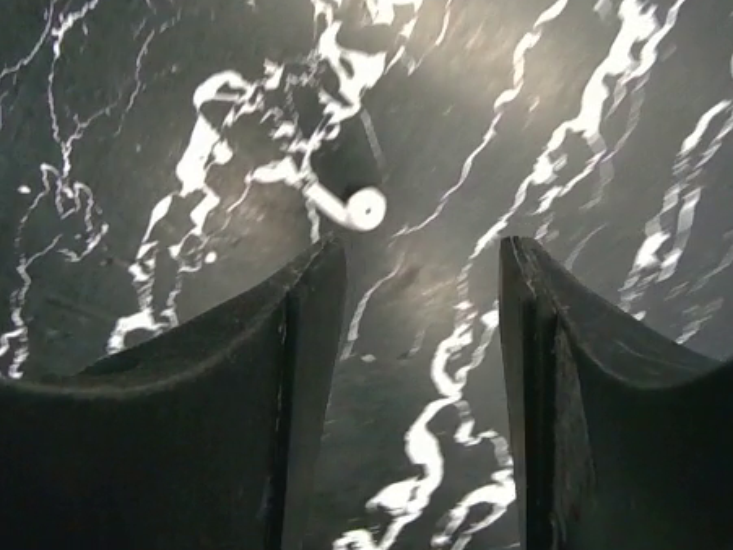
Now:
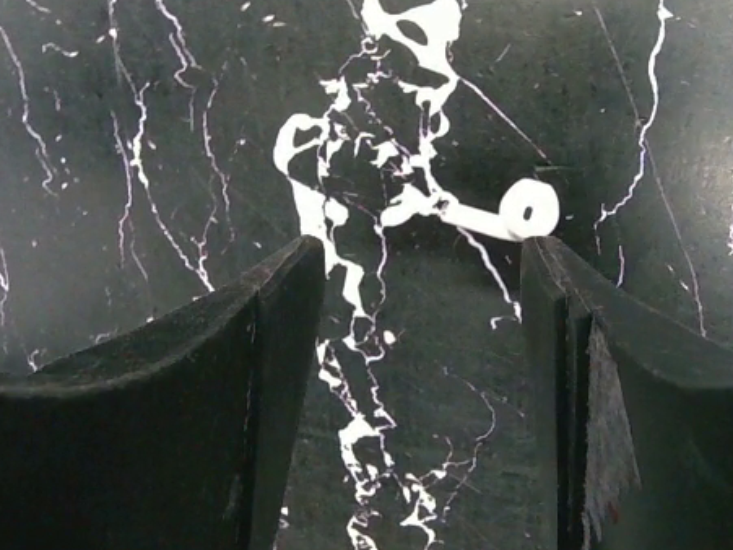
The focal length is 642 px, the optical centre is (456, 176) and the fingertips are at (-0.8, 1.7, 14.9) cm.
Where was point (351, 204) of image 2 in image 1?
[237, 152]
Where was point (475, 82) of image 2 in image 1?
[368, 117]
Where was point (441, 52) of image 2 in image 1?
[357, 89]
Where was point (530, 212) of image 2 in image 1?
[369, 211]
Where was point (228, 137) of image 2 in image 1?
[163, 59]
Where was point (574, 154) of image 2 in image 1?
[404, 187]
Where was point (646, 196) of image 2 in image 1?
[433, 230]
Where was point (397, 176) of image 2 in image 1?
[283, 150]
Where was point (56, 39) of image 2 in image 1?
out of view
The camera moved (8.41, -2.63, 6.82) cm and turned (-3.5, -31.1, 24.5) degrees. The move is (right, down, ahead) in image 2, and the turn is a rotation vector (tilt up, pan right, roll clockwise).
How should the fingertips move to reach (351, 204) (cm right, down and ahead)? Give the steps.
Same point in image 1: (237, 152)
Lens distortion: small
Corrected for the turn = (237, 152) rotated by (3.5, 31.1, -24.5) degrees = (586, 131)
Disparity in x = 586 - 351 = 235 px
Pixels from centre = 586 - 456 = 130 px
Depth = (focal length * move right - pixels from centre * move ahead) / disparity = (642 * 8.41 - 130 * 6.82) / 235 = (5399.22 - 886.6) / 235 = 4512.62 / 235 = 19.2 cm
Right of the camera = (x - centre x) * depth / focal length = (351 - 456) * 19.2 / 642 = -3.1 cm
Down from the camera = (y - centre y) * depth / focal length = (204 - 176) * 19.2 / 642 = 0.8 cm
Offset = (right, down, depth) - fingertips = (-3.1, 0.8, 19.2) - (-0.8, 1.7, 14.9) = (-2.3, -0.9, 4.3) cm
If I closed now, would that point be between the fingertips? no
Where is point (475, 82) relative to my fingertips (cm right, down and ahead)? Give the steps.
Same point in image 1: (368, 117)
Lens distortion: small
Corrected for the turn = (368, 117) rotated by (3.5, 31.1, -24.5) degrees = (693, 39)
Disparity in x = 693 - 475 = 218 px
Pixels from centre = 693 - 456 = 237 px
Depth = (focal length * move right - pixels from centre * move ahead) / disparity = (642 * 8.41 - 237 * 6.82) / 218 = (5399.22 - 1616.34) / 218 = 3782.88 / 218 = 17.4 cm
Right of the camera = (x - centre x) * depth / focal length = (475 - 456) * 17.4 / 642 = 0.5 cm
Down from the camera = (y - centre y) * depth / focal length = (82 - 176) * 17.4 / 642 = -2.5 cm
Offset = (right, down, depth) - fingertips = (0.5, -2.5, 17.4) - (-0.8, 1.7, 14.9) = (1.3, -4.2, 2.5) cm
If I closed now, would that point be between the fingertips? no
